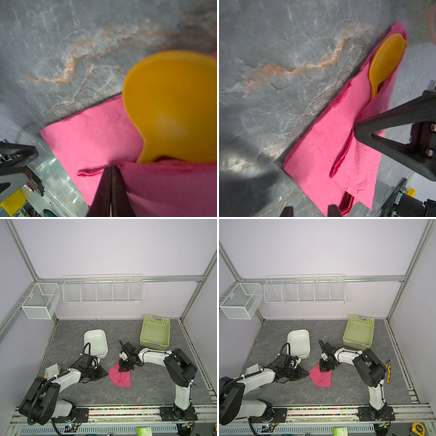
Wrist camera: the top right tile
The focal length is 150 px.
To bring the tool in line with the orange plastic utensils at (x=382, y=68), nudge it right.
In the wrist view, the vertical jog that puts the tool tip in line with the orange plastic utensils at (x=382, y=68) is 7 centimetres up.
